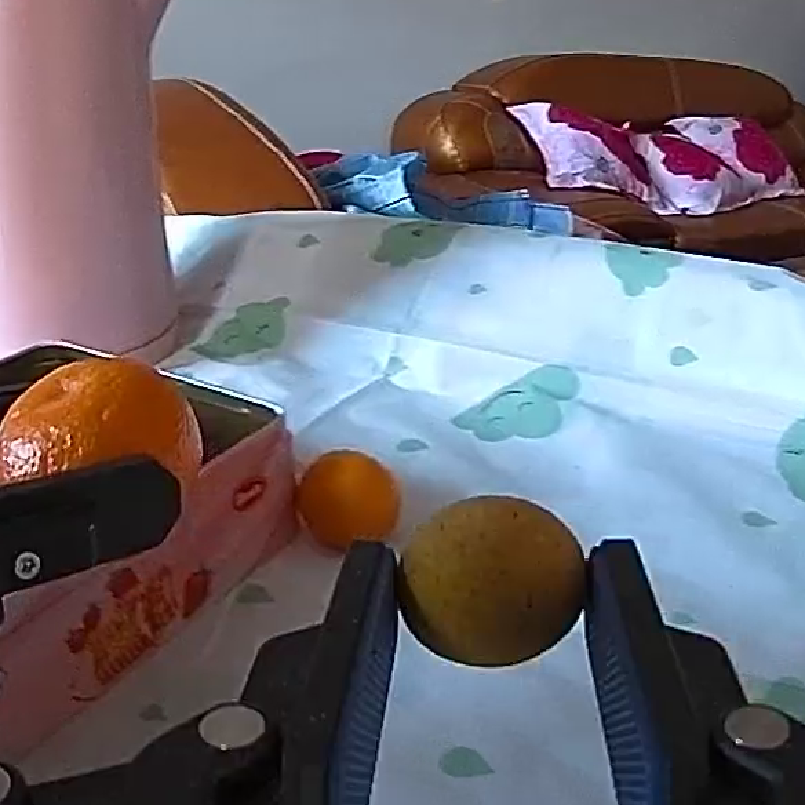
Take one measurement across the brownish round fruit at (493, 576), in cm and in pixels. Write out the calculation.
Physical size ≈ 2.5 cm
Edges: (493, 496), (493, 667)
Apparent size = 667 - 496 = 171 px
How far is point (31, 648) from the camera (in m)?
0.194
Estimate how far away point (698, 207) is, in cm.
265.0
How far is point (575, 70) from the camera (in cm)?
295.8
